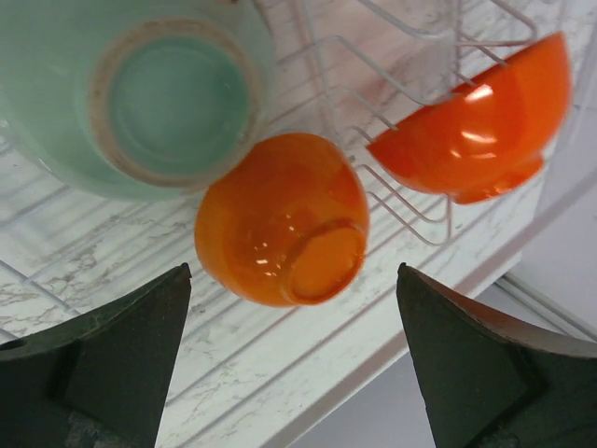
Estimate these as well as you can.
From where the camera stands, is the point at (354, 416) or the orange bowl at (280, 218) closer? the orange bowl at (280, 218)
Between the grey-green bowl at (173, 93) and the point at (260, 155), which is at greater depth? the point at (260, 155)
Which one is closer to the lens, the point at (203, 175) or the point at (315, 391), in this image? the point at (203, 175)
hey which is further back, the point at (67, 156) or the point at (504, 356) the point at (67, 156)
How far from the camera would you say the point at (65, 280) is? approximately 212 mm
